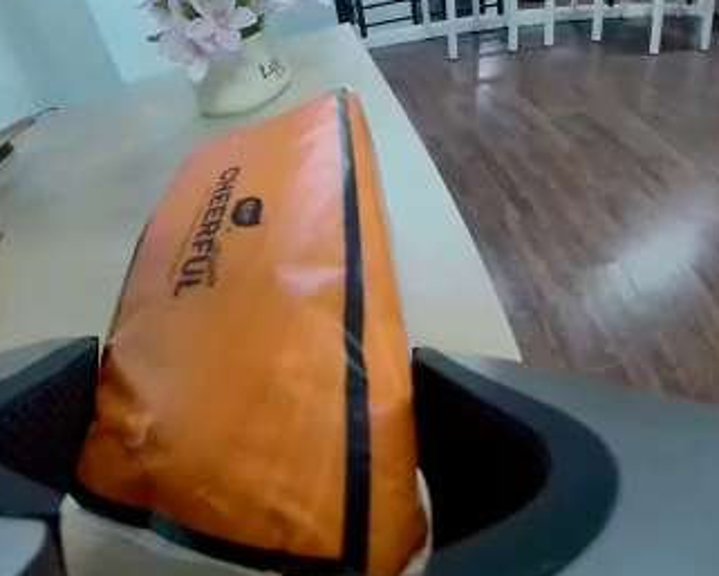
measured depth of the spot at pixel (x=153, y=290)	9.6 cm
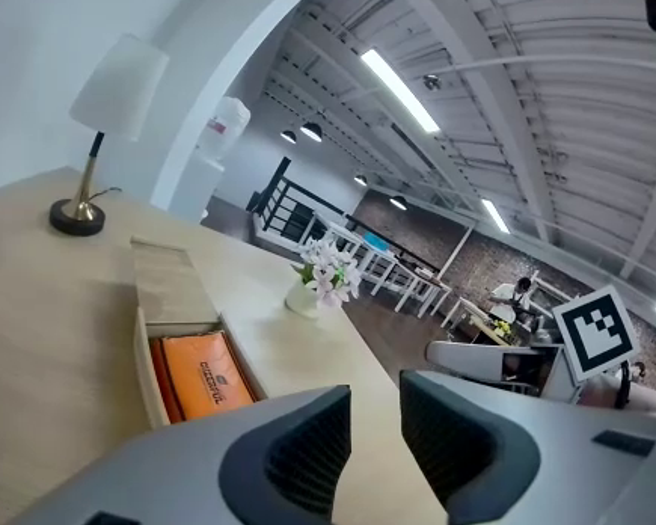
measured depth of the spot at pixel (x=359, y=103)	377.2 cm
